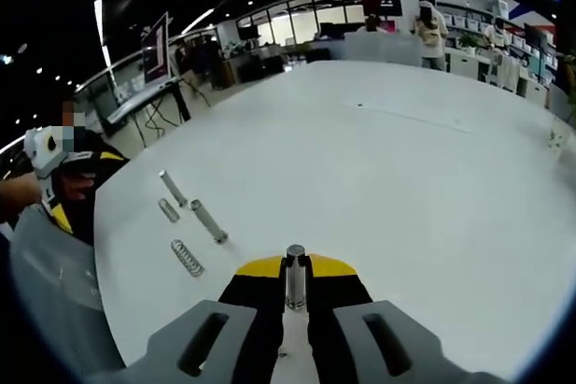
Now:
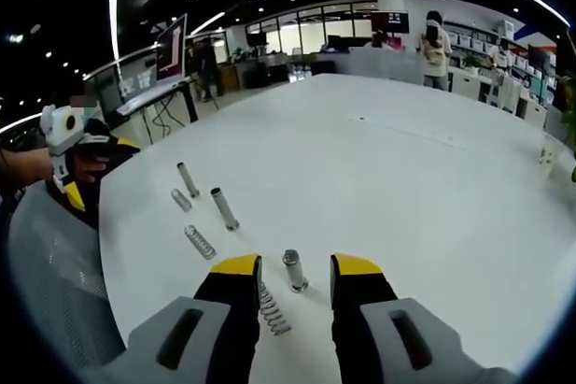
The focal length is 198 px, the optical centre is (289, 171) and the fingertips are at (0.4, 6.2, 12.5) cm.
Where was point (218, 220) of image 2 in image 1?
[206, 232]
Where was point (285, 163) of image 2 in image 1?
[279, 161]
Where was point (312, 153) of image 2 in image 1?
[309, 147]
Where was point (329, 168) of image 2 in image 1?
[327, 163]
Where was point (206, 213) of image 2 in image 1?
[194, 225]
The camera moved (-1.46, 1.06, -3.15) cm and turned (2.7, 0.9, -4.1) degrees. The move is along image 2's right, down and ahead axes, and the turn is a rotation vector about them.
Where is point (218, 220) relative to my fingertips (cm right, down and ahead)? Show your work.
In image 1: (206, 232)
Lens distortion: too large to triangulate
Depth ~ 23.8 cm
Right of the camera ~ -9.1 cm
Down from the camera ~ 6.3 cm
From the fingertips = (right, down, depth) - fingertips = (-9.1, 6.3, 23.8) - (0.4, 6.2, 12.5) = (-9.5, 0.1, 11.3) cm
Would the fingertips close on that exact spot? no
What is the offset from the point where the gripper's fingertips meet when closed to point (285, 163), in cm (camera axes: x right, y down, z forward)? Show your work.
In image 1: (279, 161)
Lens distortion: small
With the camera's turn undone = (279, 161) rotated by (-2.7, -0.9, 4.1) degrees = (276, 170)
Disparity in x = 276 - 285 = -9 px, too small to triangulate
Depth ~ 32.4 cm
Right of the camera = (x - centre x) * depth / focal length = (285 - 289) * 32.4 / 198 = -0.7 cm
Down from the camera = (y - centre y) * depth / focal length = (163 - 171) * 32.4 / 198 = -1.3 cm
From the fingertips = (right, down, depth) - fingertips = (-0.7, -1.3, 32.4) - (0.4, 6.2, 12.5) = (-1.1, -7.5, 19.9) cm
Would the fingertips close on that exact spot? no
